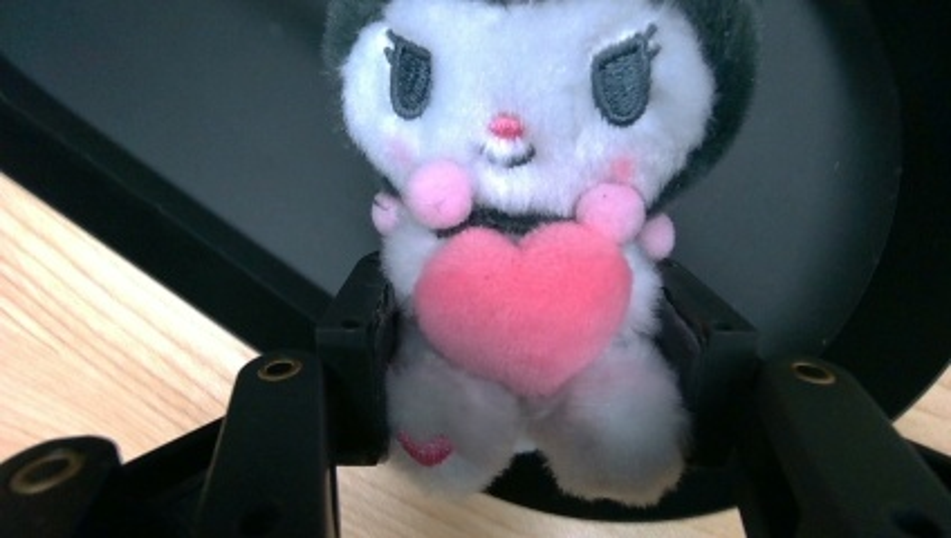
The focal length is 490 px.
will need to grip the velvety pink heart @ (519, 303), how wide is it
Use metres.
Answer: Looks like 0.028 metres.
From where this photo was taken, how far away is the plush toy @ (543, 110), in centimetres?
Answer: The depth is 6.4 centimetres.
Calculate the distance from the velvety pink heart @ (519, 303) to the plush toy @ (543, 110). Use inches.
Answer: Estimated: 1.0 inches.
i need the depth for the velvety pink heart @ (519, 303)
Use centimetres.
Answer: Its depth is about 6.5 centimetres.
